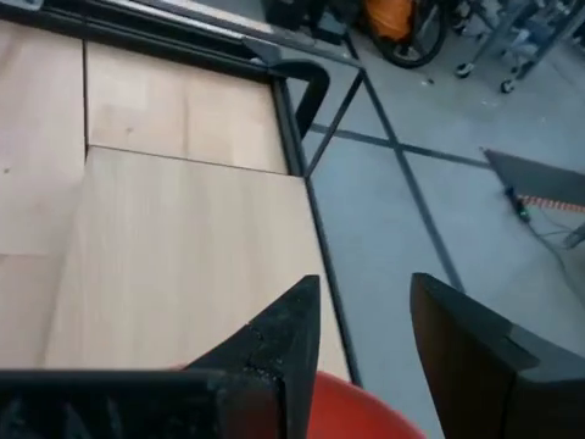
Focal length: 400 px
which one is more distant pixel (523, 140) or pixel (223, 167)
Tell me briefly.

Pixel (523, 140) lies farther out.

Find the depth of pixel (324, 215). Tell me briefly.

Close to 1.68 m.

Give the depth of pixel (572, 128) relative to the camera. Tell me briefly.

About 3.44 m from the camera.

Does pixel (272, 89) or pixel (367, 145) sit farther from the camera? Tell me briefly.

pixel (367, 145)

